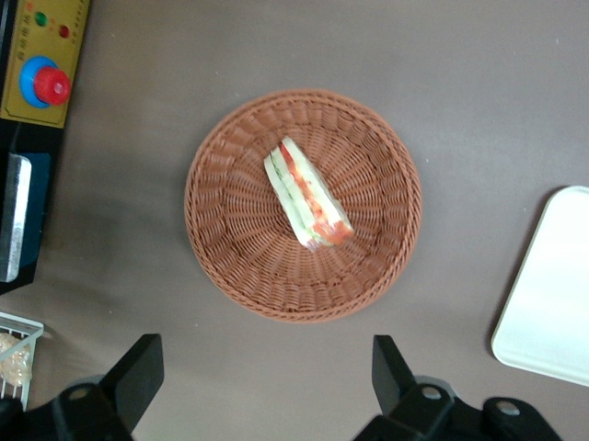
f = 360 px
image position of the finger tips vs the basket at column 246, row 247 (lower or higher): lower
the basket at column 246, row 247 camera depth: 19.8 inches
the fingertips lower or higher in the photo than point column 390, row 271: lower
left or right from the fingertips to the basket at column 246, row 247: left
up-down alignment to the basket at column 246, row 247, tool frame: down 1.4 inches
